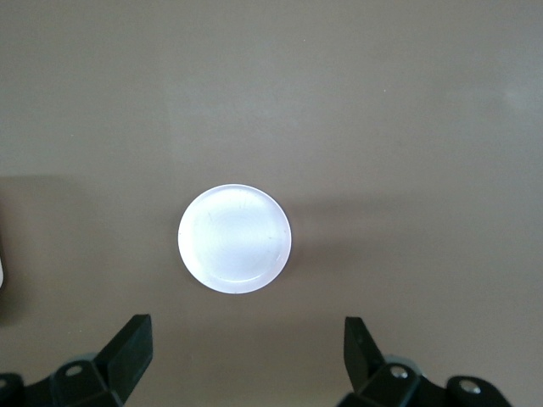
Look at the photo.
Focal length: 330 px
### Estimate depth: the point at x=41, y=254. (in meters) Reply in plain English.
Relative to the camera, the point at x=41, y=254 sits at a depth of 0.553 m.

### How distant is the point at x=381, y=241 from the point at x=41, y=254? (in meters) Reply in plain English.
Straight-line distance, the point at x=41, y=254 to the point at x=381, y=241: 0.578 m.

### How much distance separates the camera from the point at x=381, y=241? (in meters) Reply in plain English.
The range from the camera to the point at x=381, y=241 is 0.558 m.

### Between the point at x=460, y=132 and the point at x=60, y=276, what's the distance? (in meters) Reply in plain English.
The real-world distance between the point at x=460, y=132 and the point at x=60, y=276 is approximately 0.715 m.

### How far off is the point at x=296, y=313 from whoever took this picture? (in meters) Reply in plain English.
Relative to the camera, the point at x=296, y=313 sits at a depth of 0.575 m.

